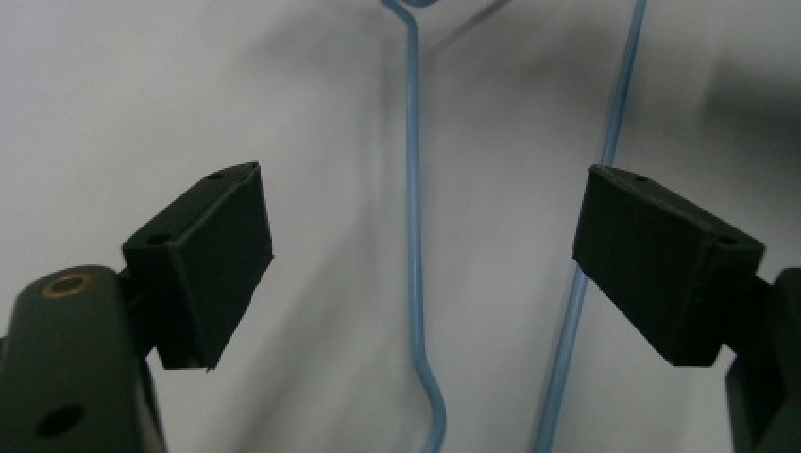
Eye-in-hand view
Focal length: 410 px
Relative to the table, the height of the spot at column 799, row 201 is 0 cm.
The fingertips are 4 cm off the table.
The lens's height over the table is 14 cm.
